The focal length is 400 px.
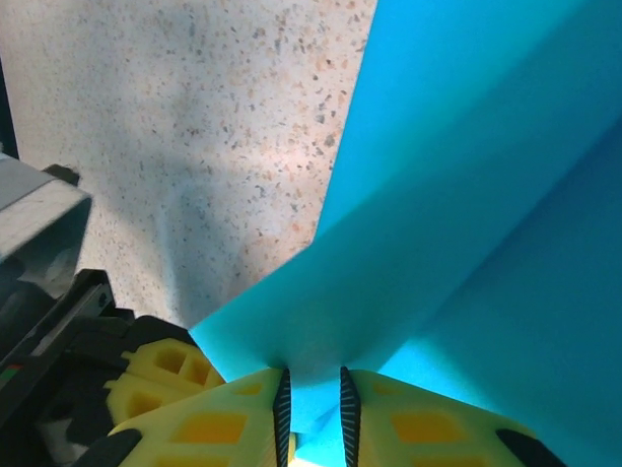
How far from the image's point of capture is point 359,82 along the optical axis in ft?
0.326

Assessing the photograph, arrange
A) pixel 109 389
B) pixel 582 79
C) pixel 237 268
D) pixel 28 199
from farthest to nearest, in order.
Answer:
pixel 237 268
pixel 109 389
pixel 28 199
pixel 582 79

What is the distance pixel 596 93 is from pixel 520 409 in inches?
2.49

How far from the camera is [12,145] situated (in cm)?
52.7

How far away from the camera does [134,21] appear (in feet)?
0.630

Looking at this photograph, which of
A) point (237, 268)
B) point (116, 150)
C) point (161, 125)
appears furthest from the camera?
point (116, 150)

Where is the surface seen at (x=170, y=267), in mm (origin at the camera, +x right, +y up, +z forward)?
(-74, -18, 210)

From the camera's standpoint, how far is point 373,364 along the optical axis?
9.9 centimetres

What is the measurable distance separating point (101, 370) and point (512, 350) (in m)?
0.123

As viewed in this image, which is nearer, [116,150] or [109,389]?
[109,389]

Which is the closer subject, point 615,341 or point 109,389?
point 615,341

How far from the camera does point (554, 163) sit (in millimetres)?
70

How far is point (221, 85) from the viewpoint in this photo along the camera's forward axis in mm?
148

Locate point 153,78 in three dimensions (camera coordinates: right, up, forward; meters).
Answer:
(-0.074, 0.073, 0.187)

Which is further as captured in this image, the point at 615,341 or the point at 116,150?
the point at 116,150

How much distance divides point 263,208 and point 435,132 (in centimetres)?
7.3

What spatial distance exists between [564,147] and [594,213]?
0.042 feet

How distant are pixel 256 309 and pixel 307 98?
0.216 ft

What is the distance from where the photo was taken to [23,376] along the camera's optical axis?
0.119 m

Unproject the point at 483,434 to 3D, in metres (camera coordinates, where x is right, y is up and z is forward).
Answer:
(0.027, -0.031, 0.060)

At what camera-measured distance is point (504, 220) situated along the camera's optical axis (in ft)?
0.254

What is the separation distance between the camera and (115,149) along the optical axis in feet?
0.791
